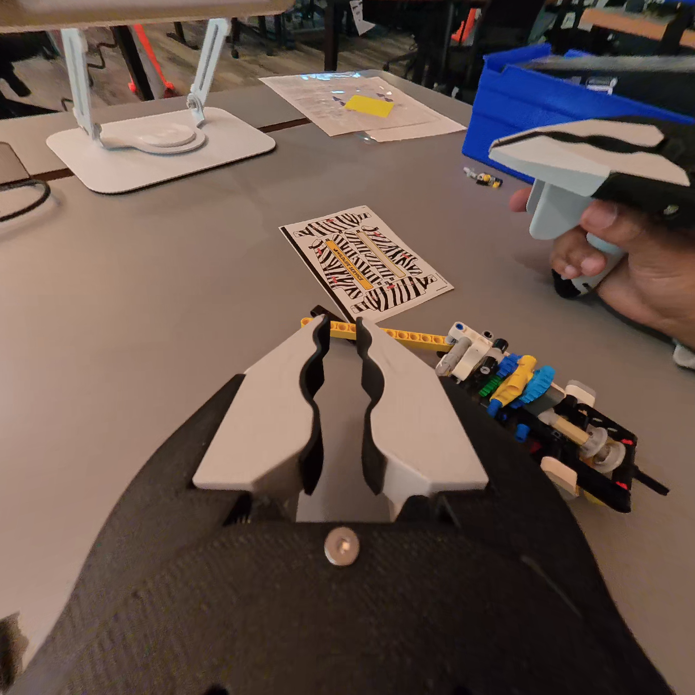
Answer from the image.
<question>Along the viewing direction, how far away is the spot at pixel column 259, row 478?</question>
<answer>6.4 cm.</answer>
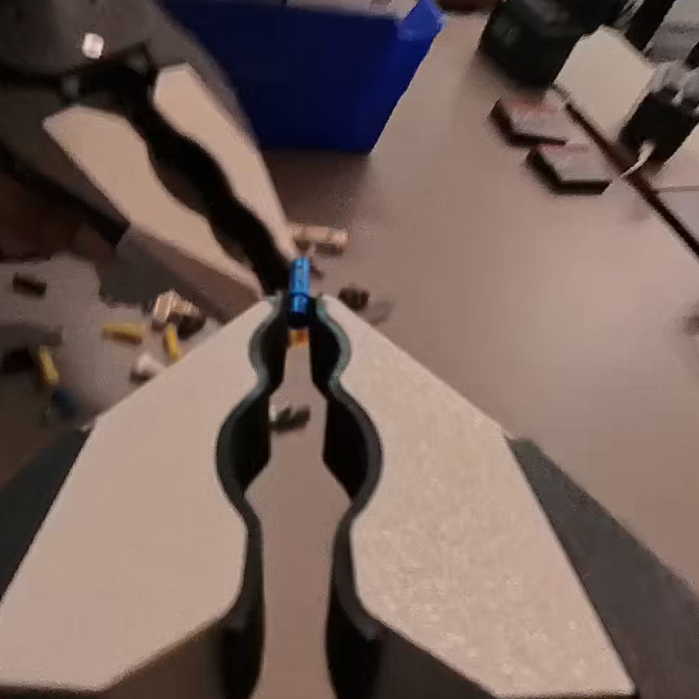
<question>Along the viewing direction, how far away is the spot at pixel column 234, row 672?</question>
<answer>7.1 cm.</answer>
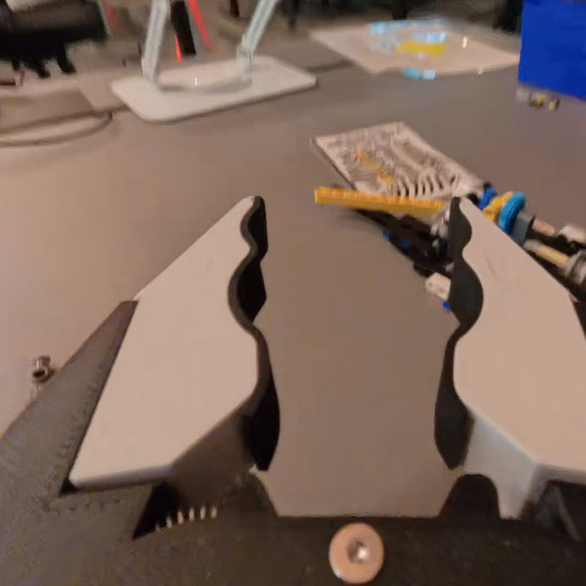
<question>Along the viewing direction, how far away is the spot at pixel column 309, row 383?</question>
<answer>23.1 cm.</answer>
